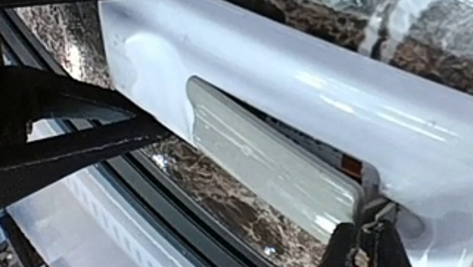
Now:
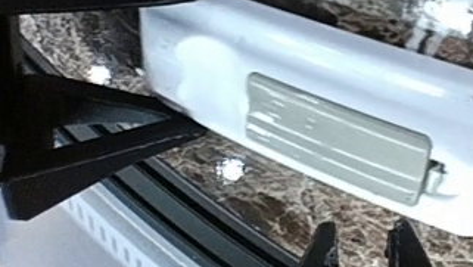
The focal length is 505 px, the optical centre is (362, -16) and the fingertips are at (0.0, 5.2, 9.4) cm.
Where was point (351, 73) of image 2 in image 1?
[293, 82]
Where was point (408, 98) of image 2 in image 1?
[357, 116]
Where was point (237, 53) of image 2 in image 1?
[181, 53]
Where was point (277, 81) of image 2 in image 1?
[217, 88]
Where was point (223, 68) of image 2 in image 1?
[169, 68]
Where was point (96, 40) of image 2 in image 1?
[78, 28]
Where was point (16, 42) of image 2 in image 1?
out of view
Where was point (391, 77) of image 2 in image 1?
[337, 90]
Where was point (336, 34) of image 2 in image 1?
[281, 34]
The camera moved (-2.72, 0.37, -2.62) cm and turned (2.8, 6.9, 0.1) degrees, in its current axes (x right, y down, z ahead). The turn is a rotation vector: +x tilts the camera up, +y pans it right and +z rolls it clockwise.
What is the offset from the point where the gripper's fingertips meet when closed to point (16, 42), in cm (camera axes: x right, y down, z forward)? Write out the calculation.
Same point in image 1: out of view, so can't triangulate
Depth by eye ≈ 15.8 cm
Right of the camera ≈ -12.9 cm
Down from the camera ≈ 2.1 cm
From the fingertips = (right, down, depth) - fingertips = (-12.9, 2.1, 15.8) - (0.0, 5.2, 9.4) = (-12.9, -3.1, 6.4) cm
Between the fingers? no
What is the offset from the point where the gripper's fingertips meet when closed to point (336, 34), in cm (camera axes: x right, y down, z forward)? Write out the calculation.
Same point in image 1: (281, 34)
Lens distortion: small
Corrected for the turn = (281, 34) rotated by (-2.8, -6.9, -0.1) degrees = (216, 61)
Disparity in x = 216 - 336 = -120 px
Pixels from centre = 216 - 362 = -146 px
Depth = (focal length · move right - pixels from centre · move ahead) / disparity = (505 · (-2.72) - (-146) · (-2.62)) / (-120) = (-1373.6 - 382.52) / (-120) = -1756.12 / (-120) = 14.6 cm
Right of the camera = (x - centre x) · depth / focal length = (336 - 362) · 14.6 / 505 = -0.8 cm
Down from the camera = (y - centre y) · depth / focal length = (34 - (-16)) · 14.6 / 505 = 1.4 cm
From the fingertips = (right, down, depth) - fingertips = (-0.8, 1.4, 14.6) - (0.0, 5.2, 9.4) = (-0.8, -3.8, 5.2) cm
Between the fingers? no
